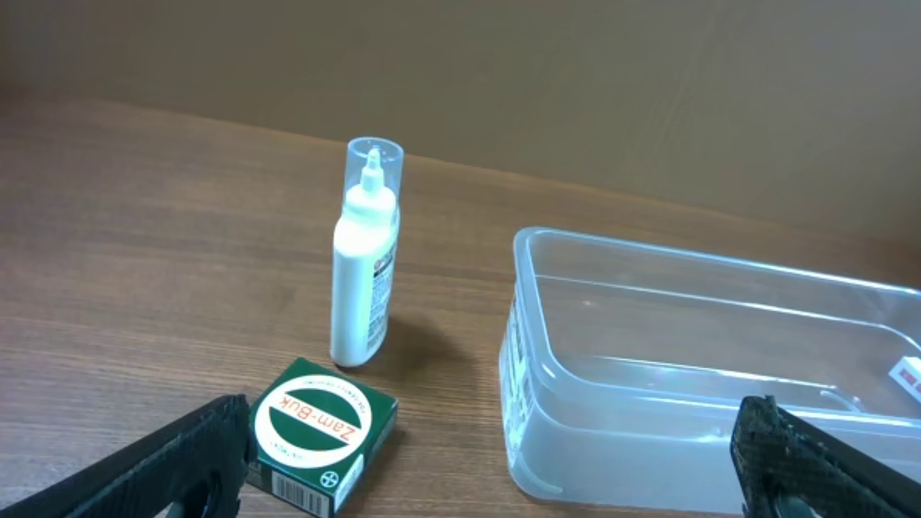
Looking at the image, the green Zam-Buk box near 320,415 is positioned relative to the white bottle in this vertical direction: down.
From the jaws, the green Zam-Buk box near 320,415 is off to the left as seen in the photo.
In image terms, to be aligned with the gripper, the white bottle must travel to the right.
